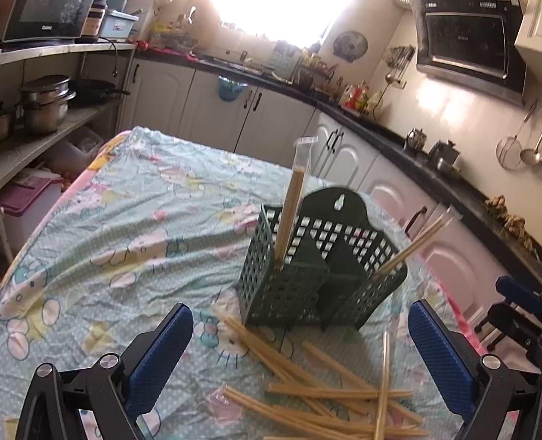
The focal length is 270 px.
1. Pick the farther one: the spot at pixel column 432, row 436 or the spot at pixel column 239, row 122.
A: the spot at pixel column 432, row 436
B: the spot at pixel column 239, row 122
B
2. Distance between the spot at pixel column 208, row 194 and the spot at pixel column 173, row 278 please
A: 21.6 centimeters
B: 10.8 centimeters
A
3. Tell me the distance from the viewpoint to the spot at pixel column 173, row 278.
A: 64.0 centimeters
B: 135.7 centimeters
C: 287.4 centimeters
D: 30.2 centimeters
D
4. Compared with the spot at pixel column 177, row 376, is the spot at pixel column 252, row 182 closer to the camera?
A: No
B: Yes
A
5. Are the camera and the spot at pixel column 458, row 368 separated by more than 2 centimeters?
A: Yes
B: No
A
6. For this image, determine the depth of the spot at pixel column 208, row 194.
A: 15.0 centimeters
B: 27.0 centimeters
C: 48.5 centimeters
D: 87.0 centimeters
C
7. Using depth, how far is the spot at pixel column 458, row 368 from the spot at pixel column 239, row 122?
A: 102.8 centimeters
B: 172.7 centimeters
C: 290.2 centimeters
B
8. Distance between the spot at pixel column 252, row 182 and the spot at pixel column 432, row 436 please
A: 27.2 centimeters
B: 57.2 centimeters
B
